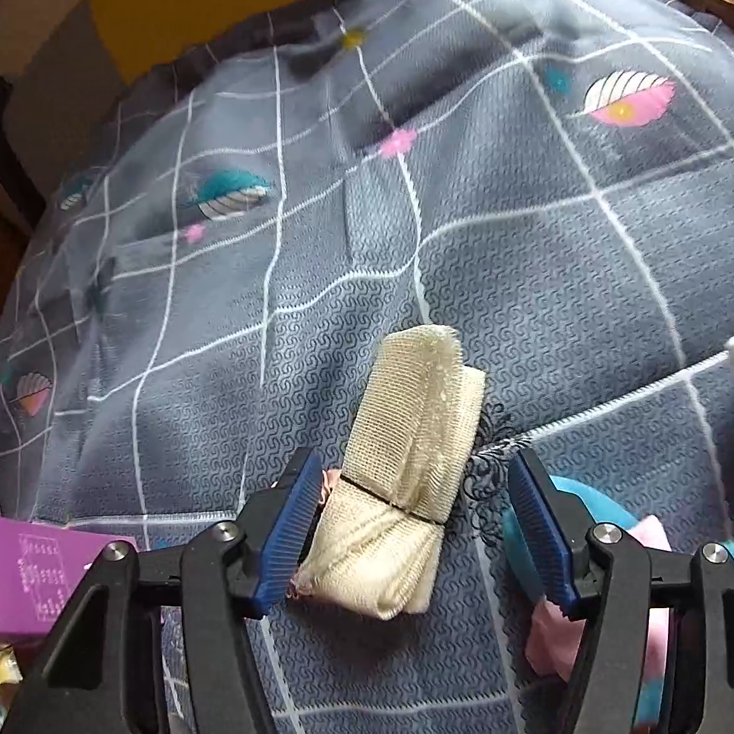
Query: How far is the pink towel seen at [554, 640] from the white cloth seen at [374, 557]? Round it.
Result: Straight line: 3 inches.
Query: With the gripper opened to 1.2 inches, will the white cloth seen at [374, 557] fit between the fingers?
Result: No.
